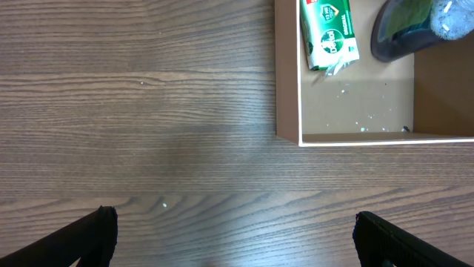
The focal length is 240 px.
Query: What is the remaining forward travel for the fingers to reach the bottle in centimetres? Tell me briefly.
Result: Close to 18.6 cm.
Query: From the jaws, how far left or right is the bottle in centimetres? Answer in a sentence.
Result: That's 17.6 cm to the right.
Query: What is the vertical displacement of the bottle from the gripper axis in the tool frame in centimetres? Answer in a sentence.
Result: Go 6.7 cm up.
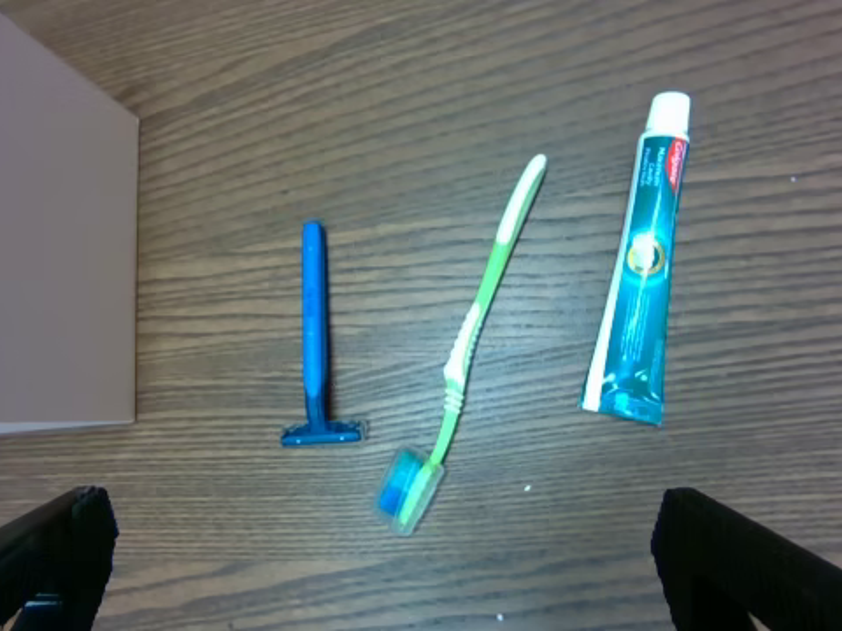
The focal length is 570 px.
Query: What is the remaining forward travel for the fingers to reach the blue razor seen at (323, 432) in centimetres? Tell me briefly.
Result: Close to 15.2 cm.
Query: From the jaws, how far left or right is the teal toothpaste tube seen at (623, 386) in centimetres? Answer in a sentence.
Result: That's 10.5 cm to the right.
